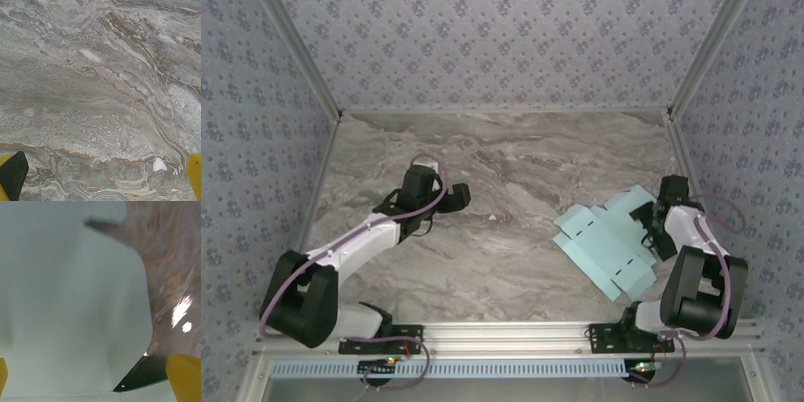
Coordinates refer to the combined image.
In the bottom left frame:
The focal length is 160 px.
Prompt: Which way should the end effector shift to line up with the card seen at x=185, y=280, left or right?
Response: Right

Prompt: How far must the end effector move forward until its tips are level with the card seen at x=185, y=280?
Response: 32 millimetres

